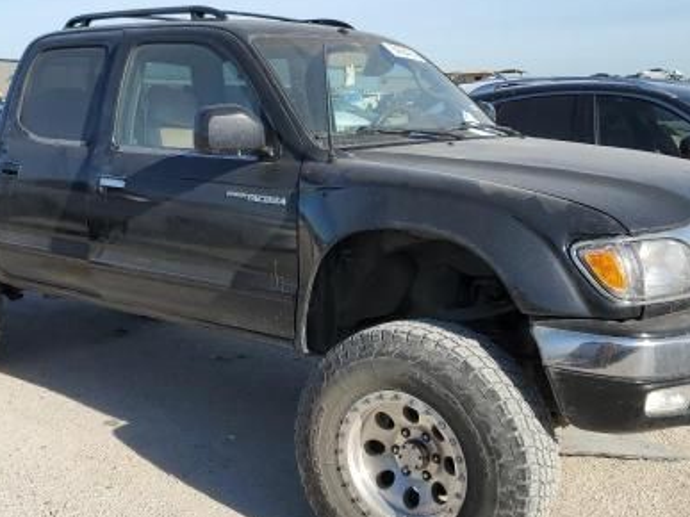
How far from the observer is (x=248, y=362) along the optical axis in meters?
5.46

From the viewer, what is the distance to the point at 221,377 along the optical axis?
519cm

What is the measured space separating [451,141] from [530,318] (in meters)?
1.22

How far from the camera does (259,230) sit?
3.50 meters

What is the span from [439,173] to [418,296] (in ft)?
2.08

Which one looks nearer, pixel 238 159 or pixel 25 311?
pixel 238 159

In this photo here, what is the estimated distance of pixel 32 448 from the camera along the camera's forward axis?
4146 mm

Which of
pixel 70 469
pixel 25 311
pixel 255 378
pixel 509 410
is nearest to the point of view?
pixel 509 410

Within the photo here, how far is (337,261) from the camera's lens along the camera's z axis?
345 cm

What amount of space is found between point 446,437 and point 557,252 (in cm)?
69

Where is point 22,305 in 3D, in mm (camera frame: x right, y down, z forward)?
(-2486, 363, 6878)

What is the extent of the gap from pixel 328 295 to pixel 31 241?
1801 mm

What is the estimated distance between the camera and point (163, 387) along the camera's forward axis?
4995mm

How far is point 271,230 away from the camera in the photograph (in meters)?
3.46

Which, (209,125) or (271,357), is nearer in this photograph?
(209,125)

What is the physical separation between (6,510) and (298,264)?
5.05 ft

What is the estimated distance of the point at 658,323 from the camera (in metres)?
2.83

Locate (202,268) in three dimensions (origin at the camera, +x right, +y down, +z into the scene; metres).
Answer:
(-0.59, 0.04, 3.72)

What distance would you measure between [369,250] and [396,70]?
1211 millimetres

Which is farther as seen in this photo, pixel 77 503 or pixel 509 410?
pixel 77 503

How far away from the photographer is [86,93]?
4.32 meters

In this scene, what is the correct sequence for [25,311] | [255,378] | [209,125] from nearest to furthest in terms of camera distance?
[209,125], [255,378], [25,311]

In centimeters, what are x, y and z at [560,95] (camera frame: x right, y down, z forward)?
(164, -124, 706)
